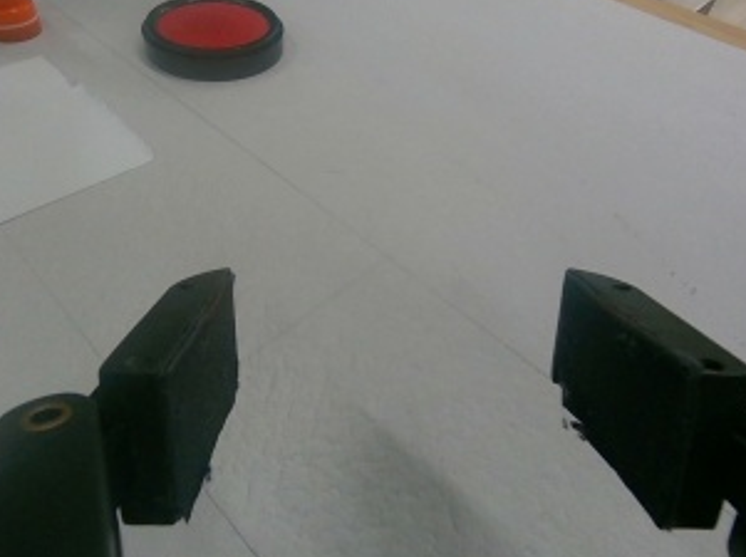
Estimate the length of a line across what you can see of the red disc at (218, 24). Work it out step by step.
True span ≈ 5.4 cm
Endpoints: (157, 24), (268, 24)
Apparent span = 268 − 157 = 111 px
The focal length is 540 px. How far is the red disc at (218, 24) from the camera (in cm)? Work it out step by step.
Distance = focal length × true span ÷ apparent span = 540 × 5.4 ÷ 111 = 26.3 cm
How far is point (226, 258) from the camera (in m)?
0.180
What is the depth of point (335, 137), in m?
0.231
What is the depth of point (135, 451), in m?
0.067
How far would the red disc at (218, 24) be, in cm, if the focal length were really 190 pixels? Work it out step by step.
Distance = focal length × true span ÷ apparent span = 190 × 5.4 ÷ 111 = 9.2 cm
